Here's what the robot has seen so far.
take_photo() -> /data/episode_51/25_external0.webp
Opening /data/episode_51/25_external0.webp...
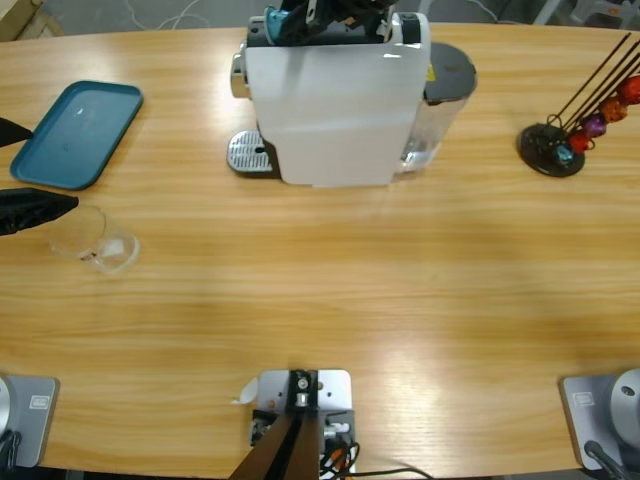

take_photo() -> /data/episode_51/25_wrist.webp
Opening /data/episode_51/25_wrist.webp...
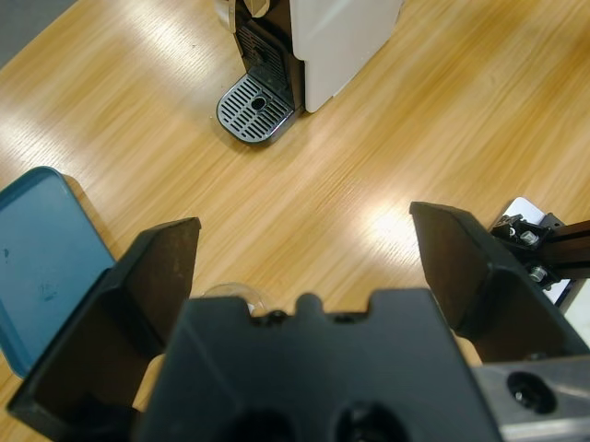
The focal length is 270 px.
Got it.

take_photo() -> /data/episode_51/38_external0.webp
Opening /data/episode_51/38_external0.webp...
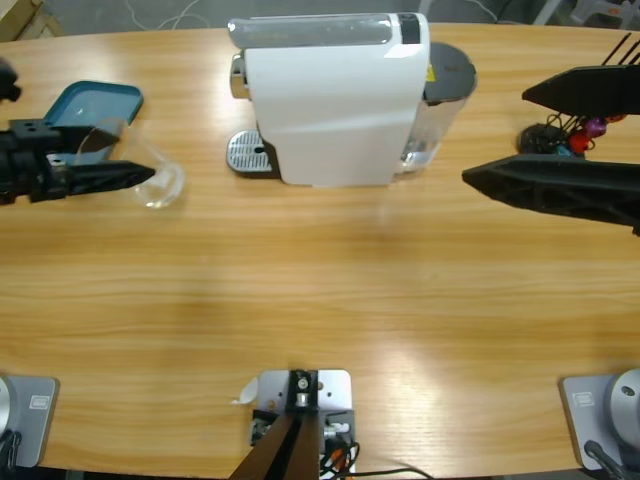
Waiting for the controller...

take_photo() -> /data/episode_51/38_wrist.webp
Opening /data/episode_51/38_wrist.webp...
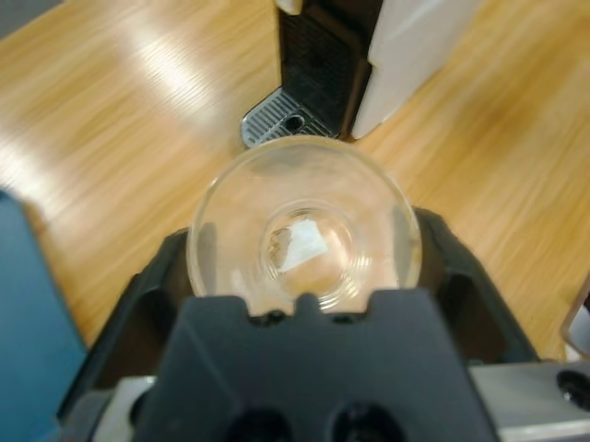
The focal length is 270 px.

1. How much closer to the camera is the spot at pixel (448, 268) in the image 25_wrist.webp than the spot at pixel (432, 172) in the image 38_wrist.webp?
7.8 inches
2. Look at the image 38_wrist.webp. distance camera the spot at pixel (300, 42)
roughly 8.6 inches
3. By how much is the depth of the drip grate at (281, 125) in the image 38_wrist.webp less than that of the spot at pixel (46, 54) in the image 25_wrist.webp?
4.7 inches
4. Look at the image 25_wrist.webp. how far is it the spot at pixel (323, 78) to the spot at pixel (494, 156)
roughly 9.8 inches
